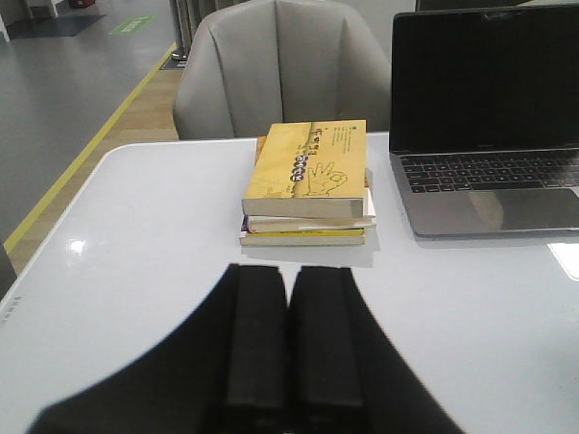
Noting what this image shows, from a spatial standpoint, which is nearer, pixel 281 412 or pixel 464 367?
pixel 281 412

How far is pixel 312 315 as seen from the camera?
0.313 feet

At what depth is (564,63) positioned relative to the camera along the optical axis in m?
0.672

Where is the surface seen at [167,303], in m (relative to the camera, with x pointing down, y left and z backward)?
(0.094, 0.132, -0.518)

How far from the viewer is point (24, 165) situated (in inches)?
93.16

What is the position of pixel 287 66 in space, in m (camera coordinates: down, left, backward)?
(-0.338, 0.004, -1.047)

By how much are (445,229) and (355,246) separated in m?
0.110

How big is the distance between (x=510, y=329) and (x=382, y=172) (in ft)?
1.021

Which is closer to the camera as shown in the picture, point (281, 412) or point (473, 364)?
point (281, 412)

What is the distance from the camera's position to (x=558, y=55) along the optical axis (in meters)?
0.667

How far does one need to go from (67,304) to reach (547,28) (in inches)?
28.07

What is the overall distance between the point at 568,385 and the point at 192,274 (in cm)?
38.6

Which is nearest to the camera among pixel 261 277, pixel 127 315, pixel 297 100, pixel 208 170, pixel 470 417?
pixel 261 277

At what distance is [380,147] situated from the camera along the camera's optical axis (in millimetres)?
772

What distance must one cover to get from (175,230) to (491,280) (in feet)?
1.269

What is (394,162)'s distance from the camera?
71.4cm

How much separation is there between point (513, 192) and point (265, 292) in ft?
2.009

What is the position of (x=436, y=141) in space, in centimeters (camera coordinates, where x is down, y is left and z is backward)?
(-11.7, -22.8, -72.9)

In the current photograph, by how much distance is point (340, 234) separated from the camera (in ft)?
1.873

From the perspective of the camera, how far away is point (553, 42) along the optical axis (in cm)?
66.0

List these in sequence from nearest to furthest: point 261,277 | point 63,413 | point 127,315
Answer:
point 63,413 < point 261,277 < point 127,315

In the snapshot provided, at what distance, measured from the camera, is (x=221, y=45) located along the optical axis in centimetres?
99.9
